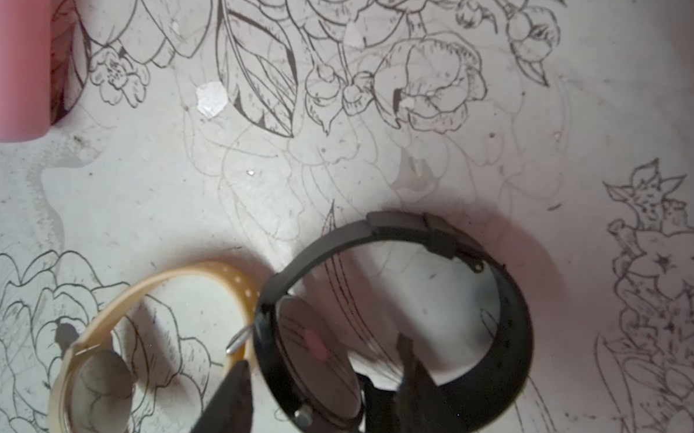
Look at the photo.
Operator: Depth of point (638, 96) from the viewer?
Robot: 4.3 inches
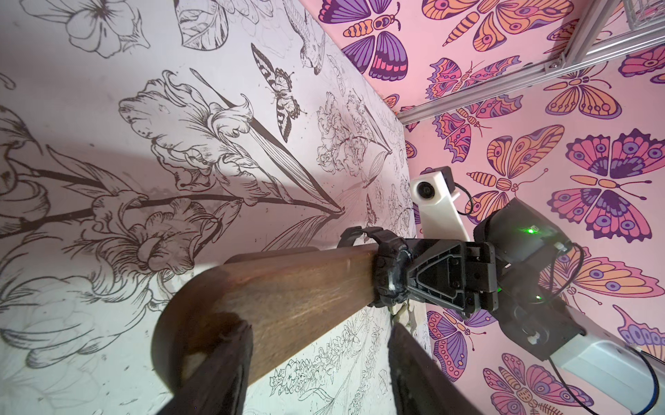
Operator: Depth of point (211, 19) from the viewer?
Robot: 8.0 inches
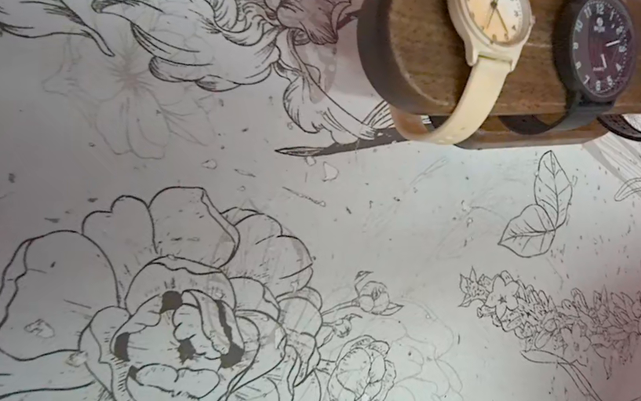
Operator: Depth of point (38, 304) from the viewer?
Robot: 7.9 inches
